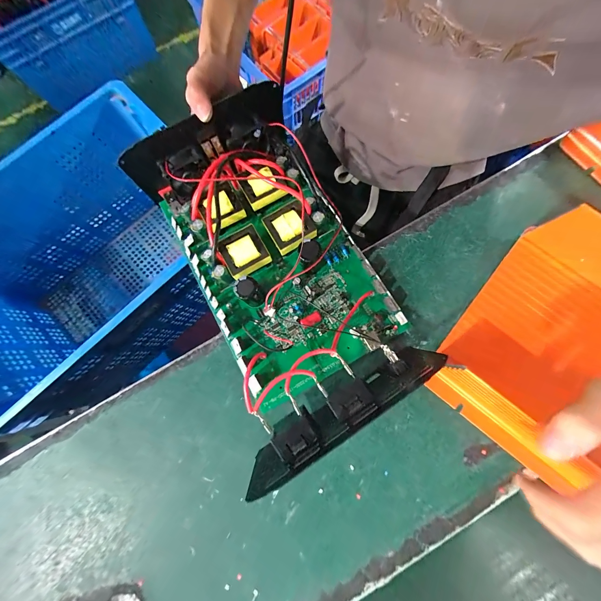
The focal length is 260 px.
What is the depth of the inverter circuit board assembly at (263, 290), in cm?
27.4
